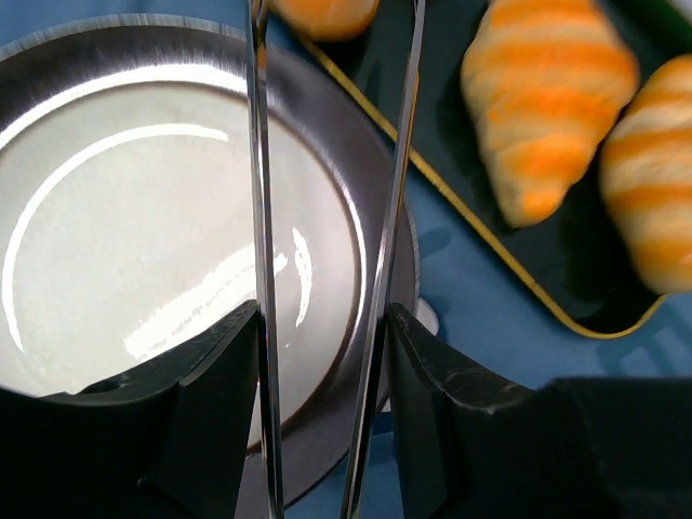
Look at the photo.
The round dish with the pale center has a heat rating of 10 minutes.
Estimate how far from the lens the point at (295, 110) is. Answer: about 198 mm
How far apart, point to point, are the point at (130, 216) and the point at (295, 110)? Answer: about 91 mm
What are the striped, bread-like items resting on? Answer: They are resting on a dark tray with a gold rim.
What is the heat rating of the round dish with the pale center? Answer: 10 minutes
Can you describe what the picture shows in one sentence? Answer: A gripper with two thin metal fingers hovers over a round, shiny pan-like dish with a pale center, beside a dark gold-rimmed tray of striped orange and cream bread rolls on a blue surface.
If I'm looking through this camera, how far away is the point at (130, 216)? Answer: about 193 mm
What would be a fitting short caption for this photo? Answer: Gripper above a tabletop
